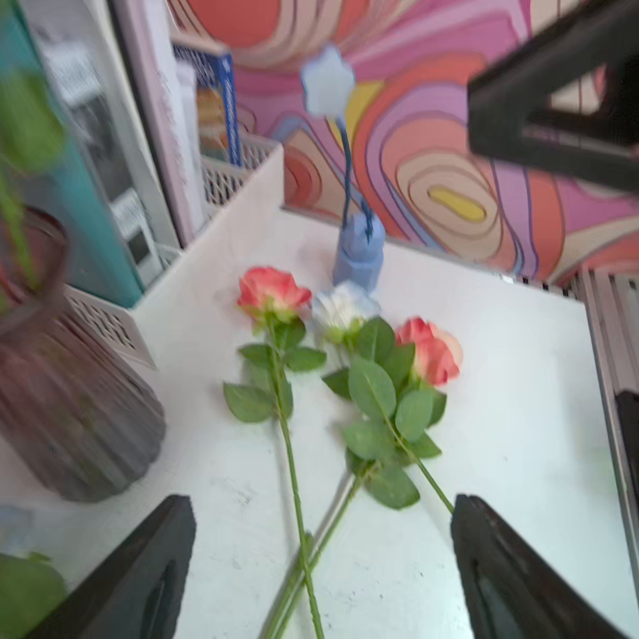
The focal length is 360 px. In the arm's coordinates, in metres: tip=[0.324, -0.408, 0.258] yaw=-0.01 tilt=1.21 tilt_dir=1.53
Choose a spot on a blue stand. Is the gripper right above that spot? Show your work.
Blue stand: at (358, 251)
Spot straight below the gripper: (297, 612)
Error right in the image ~ 0.061 m
Error up in the image ~ 0.315 m
Image right, in the arm's axes = (cos(yaw), sin(yaw)) = (cos(-0.01), sin(-0.01)) = (1.000, -0.010)
Image up, in the arm's axes = (-sin(yaw), cos(yaw)) = (0.010, 1.000)
Move = error right * image right + error up * image up = 0.061 * (1.000, -0.010) + 0.315 * (0.010, 1.000) = (0.064, 0.314) m
Target = tip + move = (0.324, -0.408) + (0.064, 0.314) = (0.388, -0.094) m
Distance to move = sqrt(0.064**2 + 0.314**2) = 0.320 m
Lined up (within 0.02 m)? 0.320 >= 0.02, so no
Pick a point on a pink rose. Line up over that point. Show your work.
Pink rose: at (436, 347)
Spot straight below the gripper: (297, 612)
Error right in the image ~ 0.135 m
Error up in the image ~ 0.197 m
Image right, in the arm's axes = (cos(yaw), sin(yaw)) = (cos(-0.01), sin(-0.01)) = (1.000, -0.010)
Image up, in the arm's axes = (-sin(yaw), cos(yaw)) = (0.010, 1.000)
Move = error right * image right + error up * image up = 0.135 * (1.000, -0.010) + 0.197 * (0.010, 1.000) = (0.137, 0.196) m
Target = tip + move = (0.324, -0.408) + (0.137, 0.196) = (0.461, -0.212) m
Distance to move = sqrt(0.137**2 + 0.196**2) = 0.239 m
Lined up to begin with (within 0.02 m)? 0.239 >= 0.02, so no
